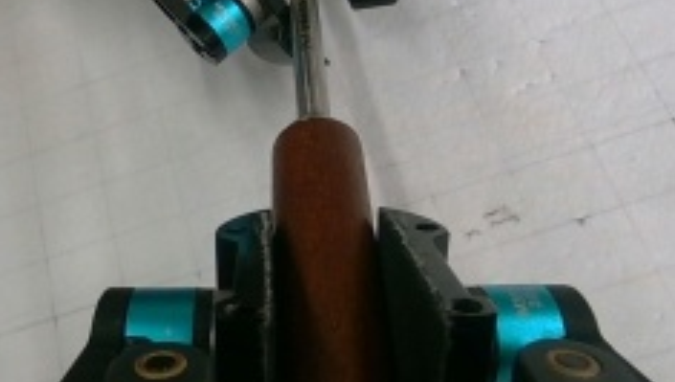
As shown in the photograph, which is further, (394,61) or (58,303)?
(394,61)

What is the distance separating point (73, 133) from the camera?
0.20 meters

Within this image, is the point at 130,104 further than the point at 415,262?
Yes

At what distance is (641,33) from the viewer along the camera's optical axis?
20.0 centimetres

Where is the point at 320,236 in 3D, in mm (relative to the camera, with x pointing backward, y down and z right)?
(-103, 8, -3)

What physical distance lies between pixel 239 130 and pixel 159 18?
57 millimetres

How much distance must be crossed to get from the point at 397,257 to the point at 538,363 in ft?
0.10

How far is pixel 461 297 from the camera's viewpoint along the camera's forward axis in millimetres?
80

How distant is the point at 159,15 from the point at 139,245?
8.7cm

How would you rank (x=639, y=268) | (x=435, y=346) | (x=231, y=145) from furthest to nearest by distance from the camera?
(x=231, y=145) → (x=639, y=268) → (x=435, y=346)

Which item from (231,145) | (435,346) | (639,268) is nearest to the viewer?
(435,346)

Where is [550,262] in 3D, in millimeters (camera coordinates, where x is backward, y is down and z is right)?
(-174, 20, 56)

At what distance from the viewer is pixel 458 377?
0.252 ft

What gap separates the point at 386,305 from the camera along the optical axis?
9.9cm

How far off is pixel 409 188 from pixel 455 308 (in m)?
0.11

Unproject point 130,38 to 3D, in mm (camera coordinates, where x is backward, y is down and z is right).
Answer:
(-218, -54, -73)

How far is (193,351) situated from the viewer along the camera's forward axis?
69mm

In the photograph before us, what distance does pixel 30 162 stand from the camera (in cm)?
20.2

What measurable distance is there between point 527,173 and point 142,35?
0.14 meters

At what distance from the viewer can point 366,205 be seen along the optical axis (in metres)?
0.12

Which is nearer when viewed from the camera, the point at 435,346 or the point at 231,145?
the point at 435,346

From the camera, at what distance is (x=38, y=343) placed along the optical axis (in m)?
0.17

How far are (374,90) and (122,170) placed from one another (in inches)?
3.33
